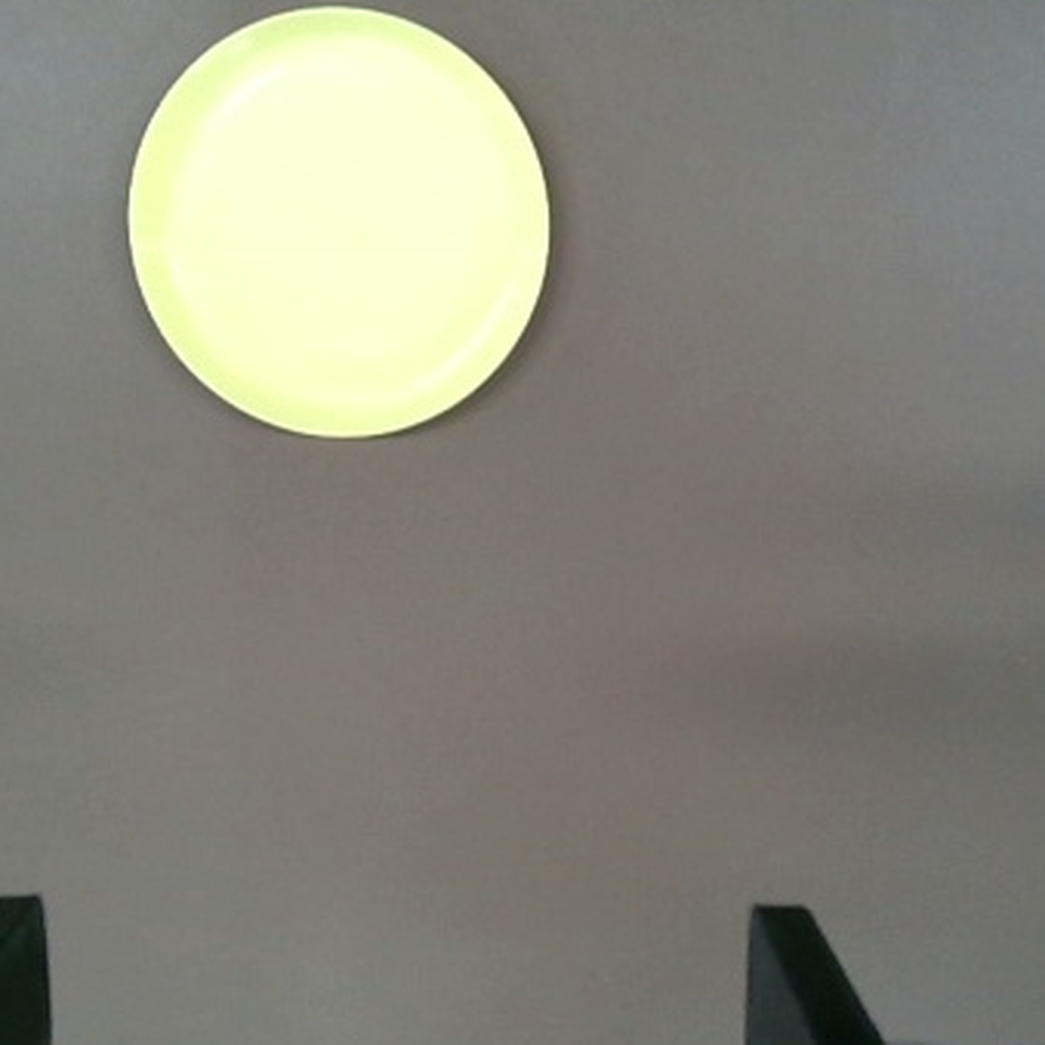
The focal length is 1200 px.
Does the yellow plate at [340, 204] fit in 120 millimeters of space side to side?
No.
